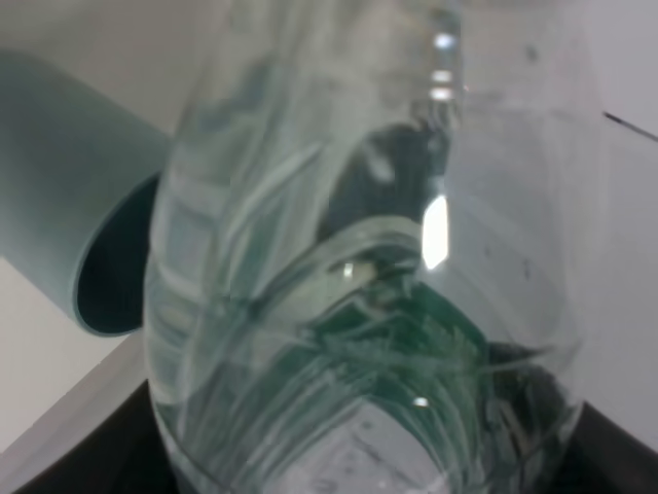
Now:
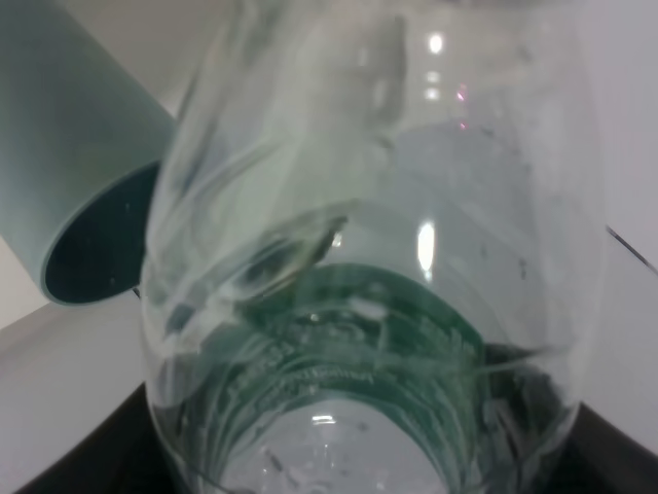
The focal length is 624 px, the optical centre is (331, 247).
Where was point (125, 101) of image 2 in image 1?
[114, 124]
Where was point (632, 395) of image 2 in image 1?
out of view
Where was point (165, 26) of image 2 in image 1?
[146, 50]
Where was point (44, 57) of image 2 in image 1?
[29, 104]
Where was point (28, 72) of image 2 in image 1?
[17, 122]
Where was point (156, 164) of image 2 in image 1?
[156, 176]
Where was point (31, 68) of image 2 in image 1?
[19, 118]
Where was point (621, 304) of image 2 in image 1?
out of view
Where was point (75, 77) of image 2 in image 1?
[62, 115]
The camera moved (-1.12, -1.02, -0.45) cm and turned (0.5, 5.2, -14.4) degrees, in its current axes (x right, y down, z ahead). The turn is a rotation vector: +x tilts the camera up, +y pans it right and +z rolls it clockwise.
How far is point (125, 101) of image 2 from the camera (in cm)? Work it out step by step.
In image 1: (114, 124)
Lens distortion: small
Corrected for the turn = (114, 124) rotated by (-0.5, -5.2, 14.4) degrees = (88, 67)
Disparity in x = 88 − 125 = -37 px
Pixels from centre = 88 − 331 = -243 px
Depth = (focal length × move right − pixels from centre × move ahead) ÷ disparity = (624 × (-1.12) − (-243) × (-0.45)) ÷ (-37) = (-698.88 − 109.35) ÷ (-37) = -808.23 ÷ (-37) = 21.8 cm
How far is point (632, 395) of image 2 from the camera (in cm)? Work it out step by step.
In image 1: out of view, so can't triangulate
Estimated depth ≈ 46.1 cm
